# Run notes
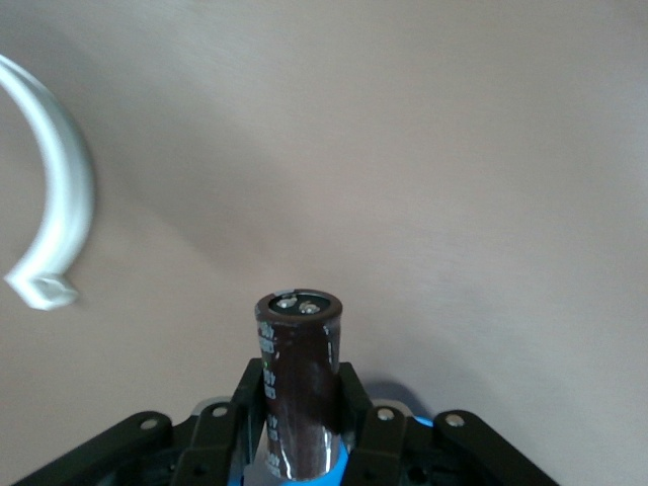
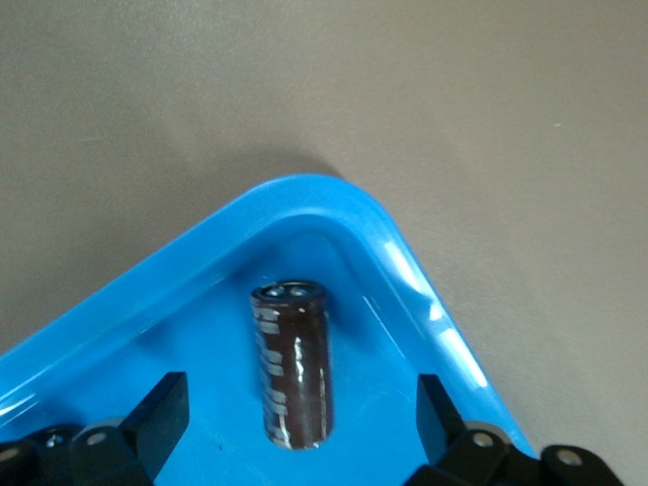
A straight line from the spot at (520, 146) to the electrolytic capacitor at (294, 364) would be 5.0 inches long.
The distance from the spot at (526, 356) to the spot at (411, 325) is 2.9 inches.
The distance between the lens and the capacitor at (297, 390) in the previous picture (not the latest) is 5.1 inches.
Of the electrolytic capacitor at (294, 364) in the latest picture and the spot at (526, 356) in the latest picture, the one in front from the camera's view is the electrolytic capacitor at (294, 364) in the latest picture.
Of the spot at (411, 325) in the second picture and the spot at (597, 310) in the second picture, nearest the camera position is the spot at (411, 325) in the second picture.
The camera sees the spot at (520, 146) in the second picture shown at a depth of 6.4 inches.
